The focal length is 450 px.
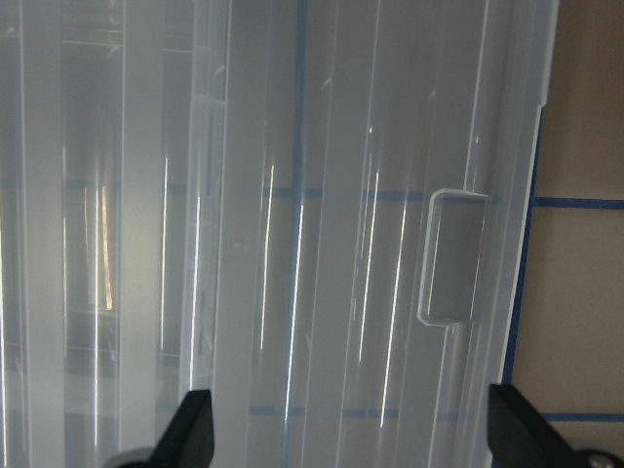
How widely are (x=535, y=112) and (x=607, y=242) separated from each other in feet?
0.94

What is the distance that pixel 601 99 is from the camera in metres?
0.45

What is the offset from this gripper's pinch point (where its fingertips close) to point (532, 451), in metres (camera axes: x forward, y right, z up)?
(-0.045, 0.044, 0.002)

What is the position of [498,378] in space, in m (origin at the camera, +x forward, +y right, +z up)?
(0.323, 0.132, -0.103)

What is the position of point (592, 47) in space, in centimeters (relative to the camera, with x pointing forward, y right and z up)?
(44.2, 27.3, 18.3)

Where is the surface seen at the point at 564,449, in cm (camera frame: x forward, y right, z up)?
(11.0, 6.1, -5.3)

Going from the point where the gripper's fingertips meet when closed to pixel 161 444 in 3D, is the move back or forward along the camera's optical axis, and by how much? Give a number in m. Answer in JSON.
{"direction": "back", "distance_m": 0.046}

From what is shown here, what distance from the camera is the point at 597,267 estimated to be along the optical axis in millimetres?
480

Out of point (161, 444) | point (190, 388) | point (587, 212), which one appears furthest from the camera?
point (587, 212)

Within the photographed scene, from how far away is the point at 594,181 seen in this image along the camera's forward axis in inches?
18.29

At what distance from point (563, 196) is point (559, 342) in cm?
16.0

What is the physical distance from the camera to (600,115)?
0.45m

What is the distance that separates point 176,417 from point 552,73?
468 mm

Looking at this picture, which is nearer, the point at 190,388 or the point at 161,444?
the point at 161,444

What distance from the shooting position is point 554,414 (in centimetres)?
50.7

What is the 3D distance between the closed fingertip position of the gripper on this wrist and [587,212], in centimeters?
42.0

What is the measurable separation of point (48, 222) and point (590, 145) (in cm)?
52.6

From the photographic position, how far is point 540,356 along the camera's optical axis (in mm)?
495

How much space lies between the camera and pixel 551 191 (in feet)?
1.52

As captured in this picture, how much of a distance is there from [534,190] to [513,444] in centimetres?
39.2

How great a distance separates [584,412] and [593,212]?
8.99 inches

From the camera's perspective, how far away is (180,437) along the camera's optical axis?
0.12 metres

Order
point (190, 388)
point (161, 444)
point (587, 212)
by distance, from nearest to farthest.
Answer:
point (161, 444), point (190, 388), point (587, 212)

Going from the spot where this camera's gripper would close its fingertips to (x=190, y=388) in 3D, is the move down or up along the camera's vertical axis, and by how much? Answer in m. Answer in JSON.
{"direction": "down", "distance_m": 0.092}

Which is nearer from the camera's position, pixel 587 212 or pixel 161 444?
pixel 161 444

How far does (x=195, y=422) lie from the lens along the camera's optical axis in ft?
0.41
